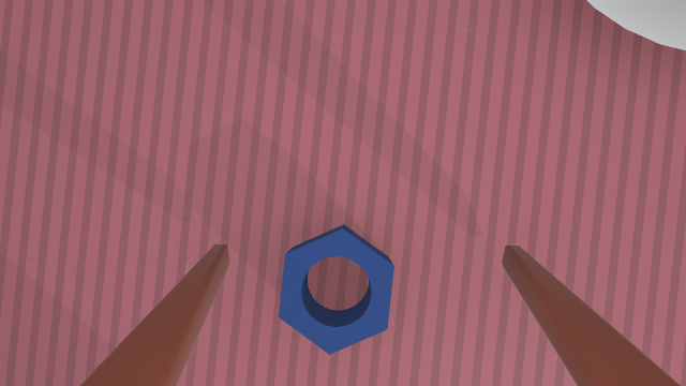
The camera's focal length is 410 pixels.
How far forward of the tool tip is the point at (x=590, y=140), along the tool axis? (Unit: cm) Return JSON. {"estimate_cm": 2.4}
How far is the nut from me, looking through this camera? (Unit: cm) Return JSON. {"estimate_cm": 15.0}
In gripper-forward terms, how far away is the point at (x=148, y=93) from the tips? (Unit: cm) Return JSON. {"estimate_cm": 3.6}
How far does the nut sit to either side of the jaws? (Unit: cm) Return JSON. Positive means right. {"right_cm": -1.4}
